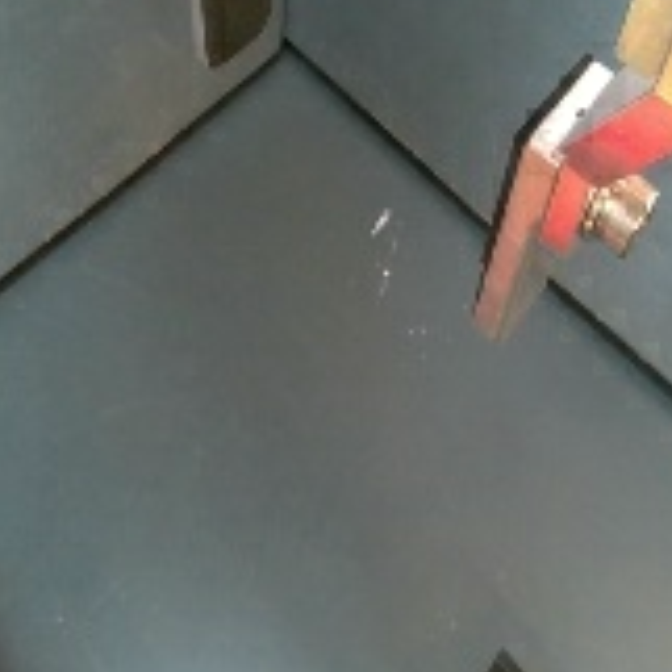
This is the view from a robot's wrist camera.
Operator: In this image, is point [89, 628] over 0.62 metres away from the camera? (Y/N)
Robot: N
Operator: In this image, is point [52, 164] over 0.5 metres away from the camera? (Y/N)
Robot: N
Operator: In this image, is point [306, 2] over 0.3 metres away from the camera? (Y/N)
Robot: Y
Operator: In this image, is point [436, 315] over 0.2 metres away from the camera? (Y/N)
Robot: Y
